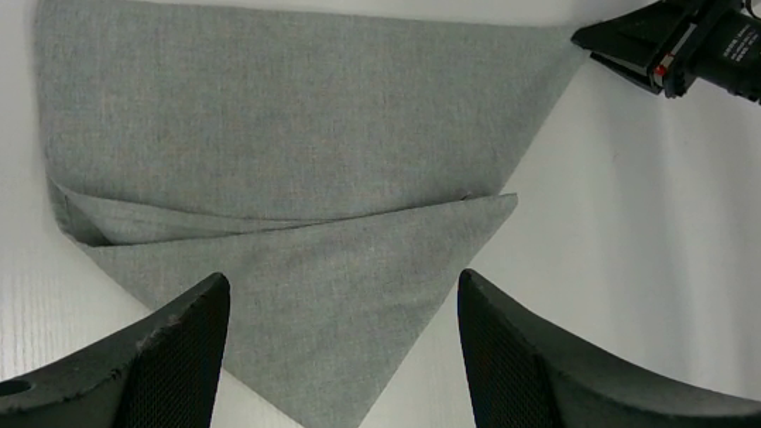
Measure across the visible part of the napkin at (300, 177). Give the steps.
Real span ≈ 29.8 cm
Edges: (286, 412), (311, 13)
Apparent span = √((311 - 286)² + (412 - 13)²) = 400 px
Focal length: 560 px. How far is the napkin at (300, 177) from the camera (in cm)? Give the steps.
Distance from the camera = focal length × real span / apparent span = 560 × 29.8 / 400 = 41.7 cm
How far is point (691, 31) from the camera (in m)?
0.455
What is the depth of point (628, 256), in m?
0.534
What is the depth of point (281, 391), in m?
0.391
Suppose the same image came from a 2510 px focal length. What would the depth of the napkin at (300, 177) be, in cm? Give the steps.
Distance from the camera = focal length × real span / apparent span = 2510 × 29.8 / 400 = 187.0 cm
